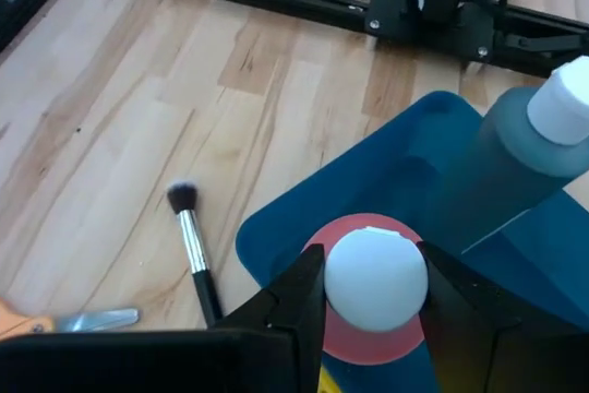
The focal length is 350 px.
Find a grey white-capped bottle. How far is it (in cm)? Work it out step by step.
Position in the image: (531, 151)
Endpoints: (492, 108), (550, 195)
Size in the image = sqrt((550 - 492)^2 + (195 - 108)^2) = 105 px
Actual size ≈ 4.7 cm
Depth = focal length * actual size / size in the image = 350 * 4.7 / 105 = 15.7 cm
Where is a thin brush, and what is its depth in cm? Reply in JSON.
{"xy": [182, 194], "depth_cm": 25.2}
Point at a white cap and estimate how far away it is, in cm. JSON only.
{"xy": [583, 94], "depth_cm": 12.9}
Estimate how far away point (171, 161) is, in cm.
27.9
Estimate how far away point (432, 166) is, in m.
0.305
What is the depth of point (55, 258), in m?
0.239
